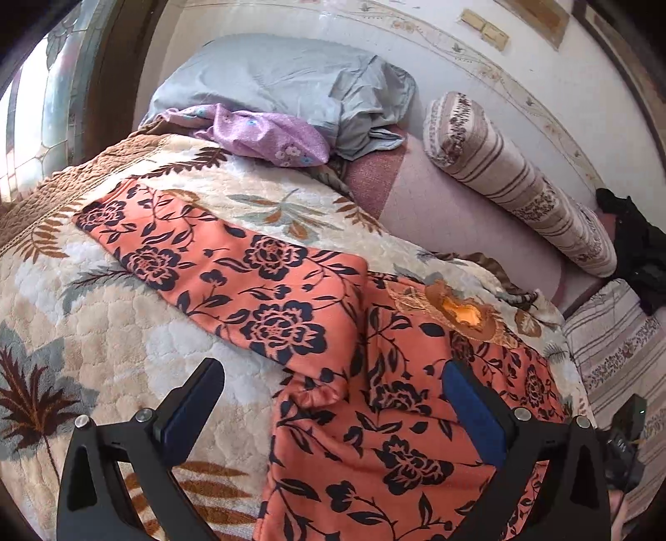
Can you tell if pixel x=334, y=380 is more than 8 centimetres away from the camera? yes
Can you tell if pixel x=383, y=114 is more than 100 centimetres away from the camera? no
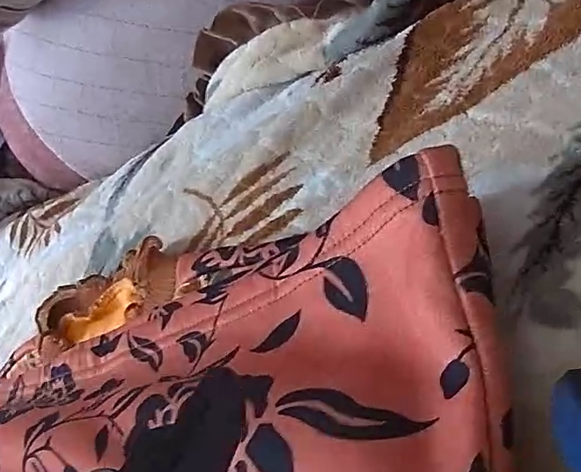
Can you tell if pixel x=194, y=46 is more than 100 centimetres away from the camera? no
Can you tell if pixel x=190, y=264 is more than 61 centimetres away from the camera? no
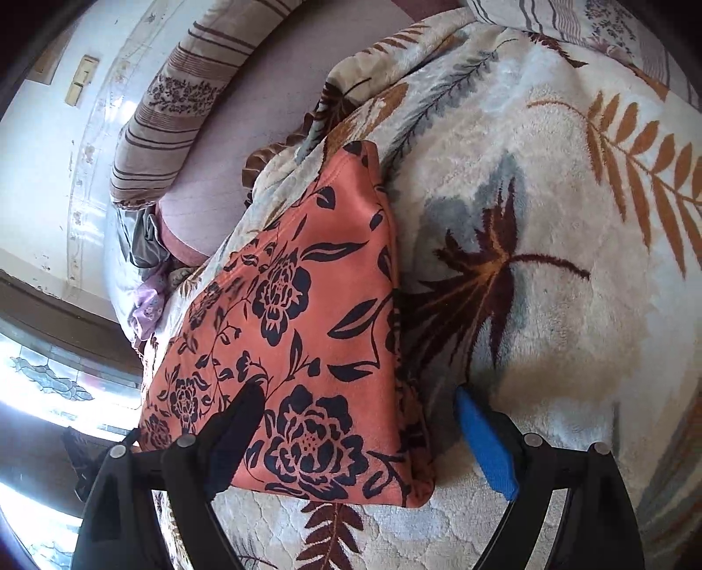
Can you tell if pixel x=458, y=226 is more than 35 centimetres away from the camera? no
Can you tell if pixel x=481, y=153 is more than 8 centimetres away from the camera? yes
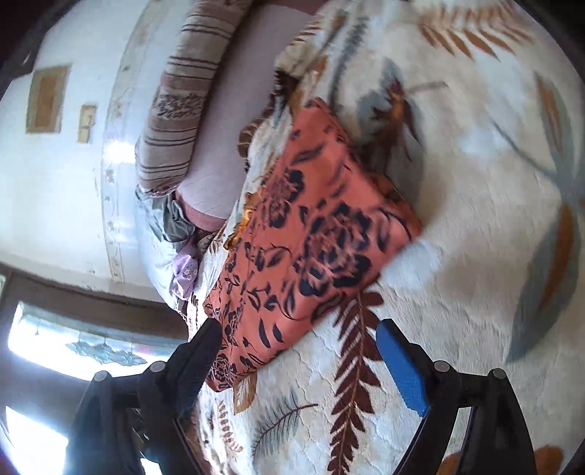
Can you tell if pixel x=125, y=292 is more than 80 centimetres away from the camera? yes
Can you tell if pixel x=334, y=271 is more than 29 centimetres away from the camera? no
